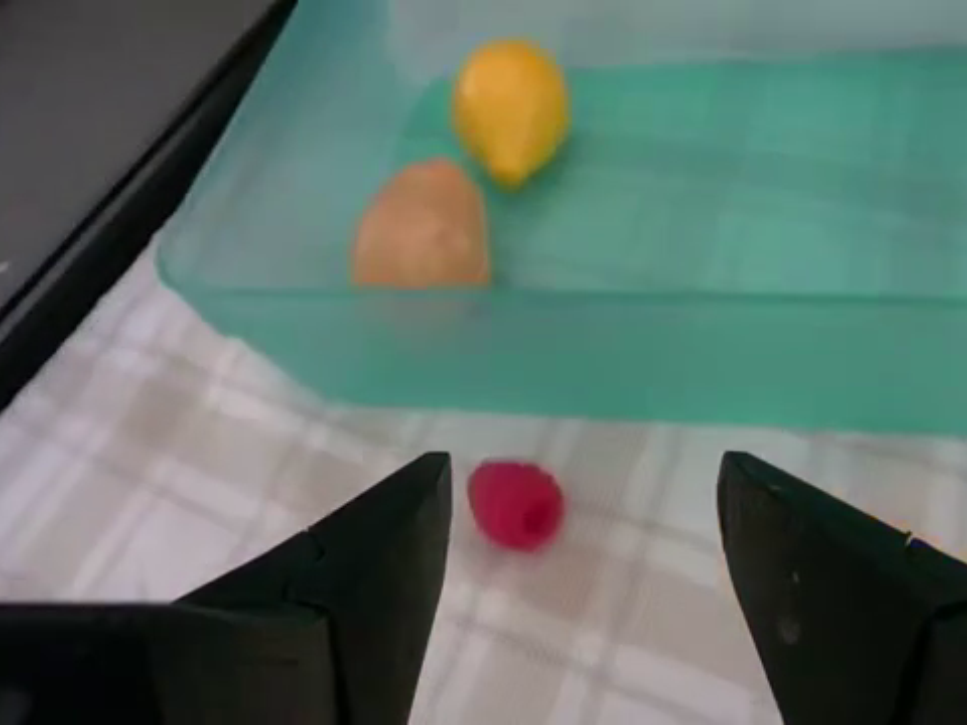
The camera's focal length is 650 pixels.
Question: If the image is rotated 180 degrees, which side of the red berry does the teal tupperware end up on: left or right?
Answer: Left

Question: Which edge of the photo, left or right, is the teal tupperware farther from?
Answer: Left

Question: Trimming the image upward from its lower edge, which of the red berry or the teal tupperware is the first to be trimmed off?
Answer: The red berry

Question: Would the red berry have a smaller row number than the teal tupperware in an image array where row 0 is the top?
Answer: No

